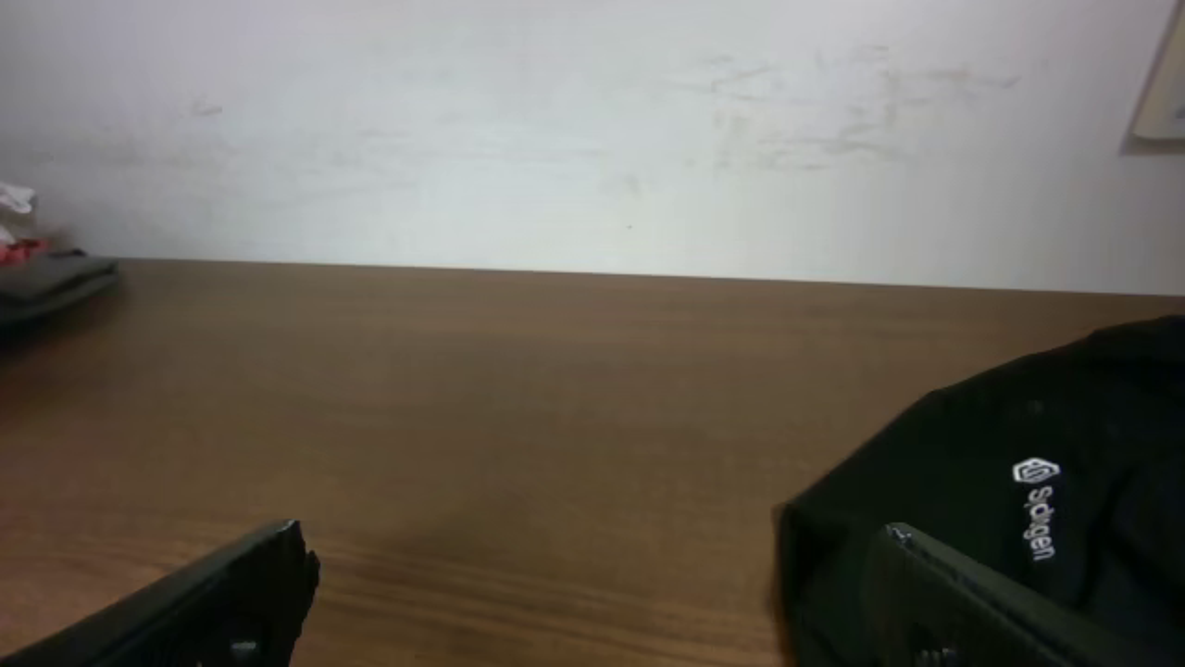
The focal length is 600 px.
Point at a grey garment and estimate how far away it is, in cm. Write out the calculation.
Location: (47, 284)
Edge pixels: (44, 252), (62, 307)
Apparent size = sqrt((62 - 44)**2 + (307 - 252)**2) = 58 px
True size ~ 5.9 cm
Depth = focal length * true size / apparent size = 600 * 5.9 / 58 = 61.0 cm
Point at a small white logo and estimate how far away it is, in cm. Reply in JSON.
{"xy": [1034, 471], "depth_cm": 33.7}
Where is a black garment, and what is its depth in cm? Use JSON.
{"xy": [1076, 408], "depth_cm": 37.2}
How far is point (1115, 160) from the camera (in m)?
0.506
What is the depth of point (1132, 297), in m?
0.550
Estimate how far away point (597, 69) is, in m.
0.547
